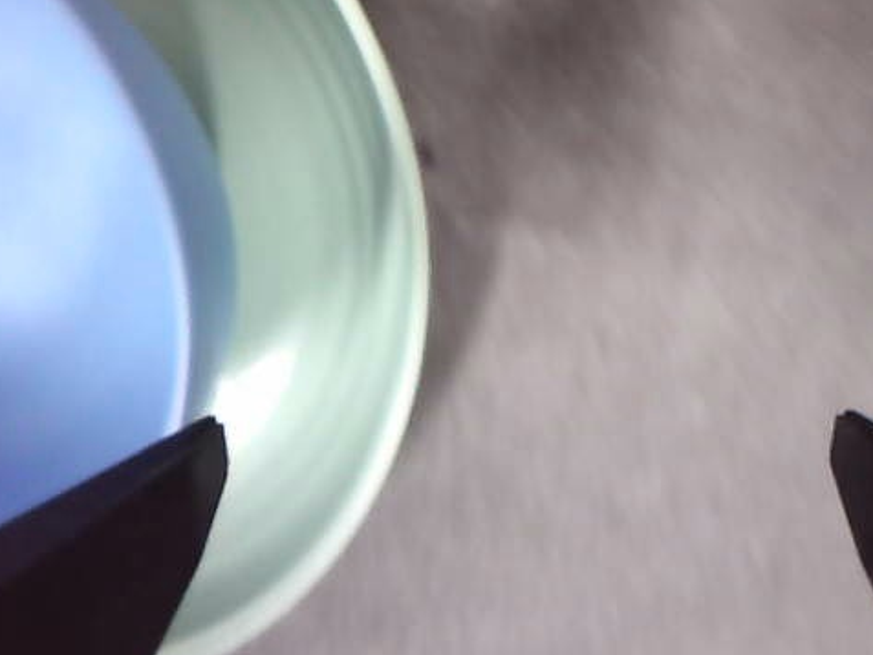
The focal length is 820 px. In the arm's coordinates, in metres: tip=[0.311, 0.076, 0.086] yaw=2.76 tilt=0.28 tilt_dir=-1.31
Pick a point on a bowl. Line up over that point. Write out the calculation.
Bowl: at (39, 211)
Going straight down, the gripper lands at: (579, 338)
Offset right in the image ~ -0.121 m
Offset up in the image ~ 0.026 m
Image right, in the arm's axes = (cos(yaw), sin(yaw)) = (cos(2.76), sin(2.76)) = (-0.928, 0.372)
Image up, in the arm's axes = (-sin(yaw), cos(yaw)) = (-0.372, -0.928)
Move = offset right * image right + offset up * image up = -0.121 * (-0.928, 0.372) + 0.026 * (-0.372, -0.928) = (0.103, -0.069) m
Goal = tip + move = (0.311, 0.076) + (0.103, -0.069) = (0.414, 0.007) m
Length of the move = sqrt(0.103**2 + (-0.069)**2) = 0.124 m
Lined up already (within 0.02 m)? 0.124 >= 0.02, so no
